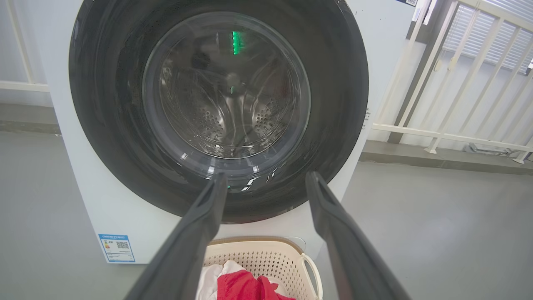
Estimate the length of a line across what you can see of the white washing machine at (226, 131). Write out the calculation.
Actual span ≈ 58.7 cm
Edge pixels: (61, 131), (367, 131)
Apparent span = 367 − 61 = 306 px
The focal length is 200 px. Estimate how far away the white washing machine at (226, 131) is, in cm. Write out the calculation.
Distance = focal length × actual span / apparent span = 200 × 58.7 / 306 = 38.4 cm
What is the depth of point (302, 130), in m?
0.399
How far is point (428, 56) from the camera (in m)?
1.353
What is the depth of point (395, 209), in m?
0.995
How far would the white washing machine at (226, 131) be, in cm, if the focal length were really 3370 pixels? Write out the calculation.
Distance = focal length × actual span / apparent span = 3370 × 58.7 / 306 = 646.5 cm
